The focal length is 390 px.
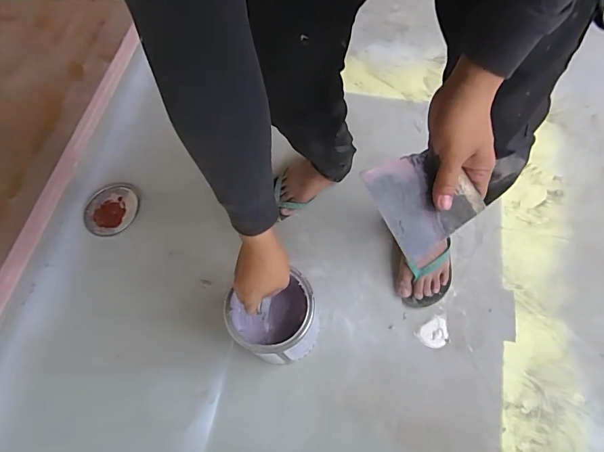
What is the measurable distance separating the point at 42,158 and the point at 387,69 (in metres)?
0.971

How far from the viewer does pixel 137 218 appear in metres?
0.999

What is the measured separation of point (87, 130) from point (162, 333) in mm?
595

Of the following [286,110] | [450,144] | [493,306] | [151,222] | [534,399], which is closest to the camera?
[450,144]

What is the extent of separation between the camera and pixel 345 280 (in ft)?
2.927

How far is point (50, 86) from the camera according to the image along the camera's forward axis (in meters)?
1.073

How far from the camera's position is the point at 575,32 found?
41.3 centimetres

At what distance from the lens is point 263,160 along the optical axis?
0.454 meters

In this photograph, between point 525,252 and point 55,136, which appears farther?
point 55,136

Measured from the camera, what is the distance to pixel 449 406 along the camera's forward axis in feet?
2.513

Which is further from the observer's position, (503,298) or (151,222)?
(151,222)

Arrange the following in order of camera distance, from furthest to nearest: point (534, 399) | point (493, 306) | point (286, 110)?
point (493, 306)
point (534, 399)
point (286, 110)

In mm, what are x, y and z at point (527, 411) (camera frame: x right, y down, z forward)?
(427, 350, 735)

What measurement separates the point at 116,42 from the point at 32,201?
53.7 cm

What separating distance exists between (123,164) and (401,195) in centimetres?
94.4

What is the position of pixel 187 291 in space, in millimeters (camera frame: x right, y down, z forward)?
(-270, 156, 916)

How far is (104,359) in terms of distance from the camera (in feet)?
2.827

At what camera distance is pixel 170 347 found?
866 mm

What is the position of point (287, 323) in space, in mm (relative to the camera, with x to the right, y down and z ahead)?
(-29, 191, 767)

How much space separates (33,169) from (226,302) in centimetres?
65.9

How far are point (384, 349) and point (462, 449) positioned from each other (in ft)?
0.734

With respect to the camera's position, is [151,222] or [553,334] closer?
[553,334]

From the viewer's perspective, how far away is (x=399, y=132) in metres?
1.012
